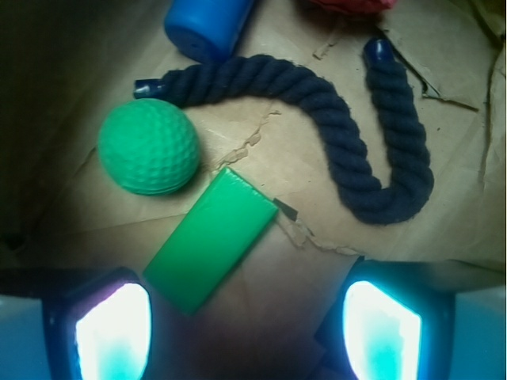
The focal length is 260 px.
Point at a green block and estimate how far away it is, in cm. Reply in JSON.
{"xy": [210, 238], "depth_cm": 11.1}
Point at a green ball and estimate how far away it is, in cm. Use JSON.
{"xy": [148, 146], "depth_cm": 9.5}
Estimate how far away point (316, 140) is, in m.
0.13
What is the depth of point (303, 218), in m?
0.13
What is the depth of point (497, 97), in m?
0.12
